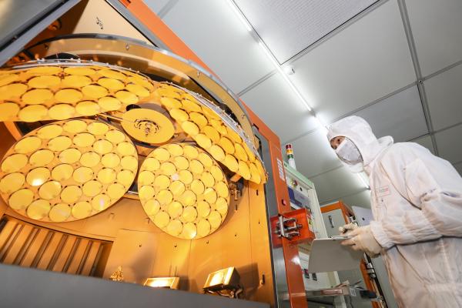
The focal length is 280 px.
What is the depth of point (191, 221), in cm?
153.2
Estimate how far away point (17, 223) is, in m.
1.317
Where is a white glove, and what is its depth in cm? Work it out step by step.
Position in the image: (363, 241)
Edges: (349, 232), (379, 251)
Span in the image = sqrt((379 - 349)**2 + (251 - 232)**2) = 36 px
Actual span ~ 15.7 cm
Distance from the camera = focal length * actual span / span in the image = 280 * 15.7 / 36 = 122.1 cm
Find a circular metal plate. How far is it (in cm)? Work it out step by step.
Position in the image: (148, 125)
Edges: (122, 118), (174, 132)
Span in the image = sqrt((174 - 122)**2 + (132 - 118)**2) = 54 px
Actual span ~ 26.7 cm
Distance from the camera = focal length * actual span / span in the image = 280 * 26.7 / 54 = 138.4 cm
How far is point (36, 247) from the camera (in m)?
1.356
